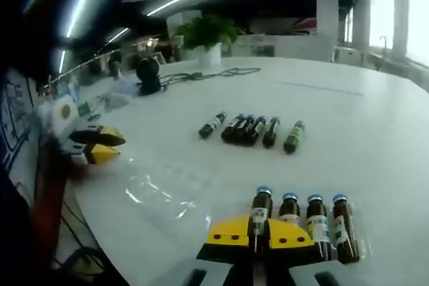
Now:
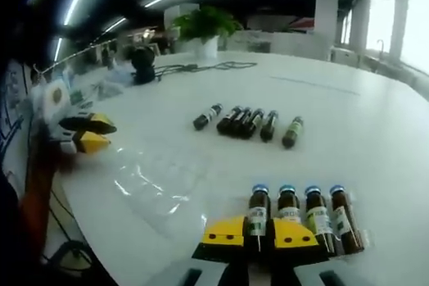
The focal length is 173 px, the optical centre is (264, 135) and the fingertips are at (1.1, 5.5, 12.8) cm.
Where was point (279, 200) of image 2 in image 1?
[281, 207]
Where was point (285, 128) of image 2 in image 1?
[286, 133]
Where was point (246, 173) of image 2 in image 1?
[249, 179]
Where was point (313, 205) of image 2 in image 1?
[313, 213]
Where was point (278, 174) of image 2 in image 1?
[280, 179]
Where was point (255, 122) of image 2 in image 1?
[257, 129]
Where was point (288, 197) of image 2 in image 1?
[290, 205]
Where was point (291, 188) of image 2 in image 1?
[294, 195]
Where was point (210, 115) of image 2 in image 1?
[215, 123]
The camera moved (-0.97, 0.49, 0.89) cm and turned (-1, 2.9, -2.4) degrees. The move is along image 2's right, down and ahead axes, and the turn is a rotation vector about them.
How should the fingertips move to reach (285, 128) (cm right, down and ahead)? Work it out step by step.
In image 1: (286, 133)
Lens distortion: small
Corrected for the turn = (286, 133) rotated by (1, -2.9, 2.4) degrees = (277, 131)
Shift in x = 277 - 285 = -8 px, too small to triangulate
Depth by eye ~ 27.2 cm
Right of the camera = (x - centre x) * depth / focal length = (285 - 264) * 27.2 / 173 = 3.3 cm
Down from the camera = (y - centre y) * depth / focal length = (128 - 135) * 27.2 / 173 = -1.1 cm
From the fingertips = (right, down, depth) - fingertips = (3.3, -1.1, 27.2) - (1.1, 5.5, 12.8) = (2.2, -6.6, 14.4) cm
Would closing now pinch that exact spot? no
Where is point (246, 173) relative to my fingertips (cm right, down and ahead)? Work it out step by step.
In image 1: (249, 179)
Lens distortion: small
Corrected for the turn = (249, 179) rotated by (1, -2.9, 2.4) degrees = (238, 175)
Shift in x = 238 - 246 = -8 px, too small to triangulate
Depth by eye ~ 18.9 cm
Right of the camera = (x - centre x) * depth / focal length = (246 - 264) * 18.9 / 173 = -2.0 cm
Down from the camera = (y - centre y) * depth / focal length = (173 - 135) * 18.9 / 173 = 4.2 cm
From the fingertips = (right, down, depth) - fingertips = (-2.0, 4.2, 18.9) - (1.1, 5.5, 12.8) = (-3.1, -1.3, 6.1) cm
Would closing now pinch that exact spot? no
